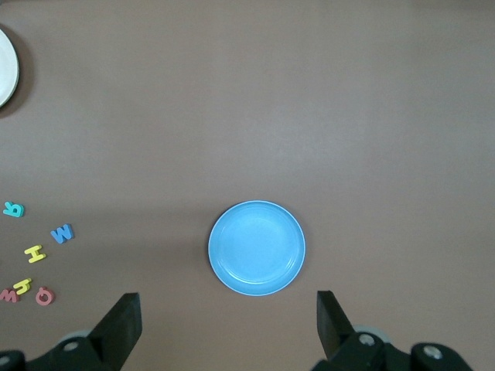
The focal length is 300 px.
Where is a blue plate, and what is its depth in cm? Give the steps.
Position in the image: (257, 246)
Endpoints: (209, 248), (305, 248)
Apparent size = 305 - 209 = 96 px
Actual size: about 19.6 cm
Distance from the camera = focal length * actual size / apparent size = 300 * 19.6 / 96 = 61.2 cm
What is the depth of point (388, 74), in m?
0.617
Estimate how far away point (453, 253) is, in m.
0.641
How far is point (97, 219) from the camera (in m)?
0.620
